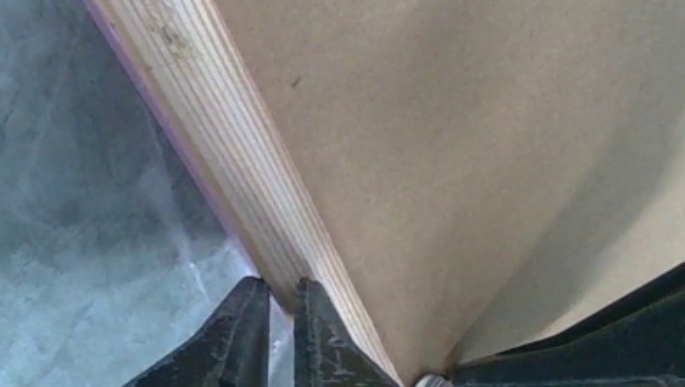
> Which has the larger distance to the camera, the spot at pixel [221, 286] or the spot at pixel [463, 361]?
spot at pixel [463, 361]
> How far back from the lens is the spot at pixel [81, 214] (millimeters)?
139
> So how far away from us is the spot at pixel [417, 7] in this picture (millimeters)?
145
